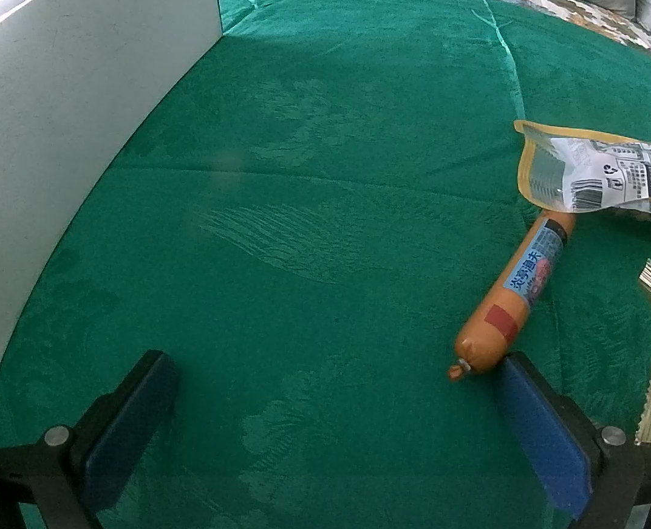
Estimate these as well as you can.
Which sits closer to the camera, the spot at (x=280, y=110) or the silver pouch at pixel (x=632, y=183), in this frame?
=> the silver pouch at pixel (x=632, y=183)
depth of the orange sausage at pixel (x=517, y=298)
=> 108mm
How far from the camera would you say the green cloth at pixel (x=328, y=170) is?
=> 161mm
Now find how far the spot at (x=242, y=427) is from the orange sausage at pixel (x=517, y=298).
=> 94mm
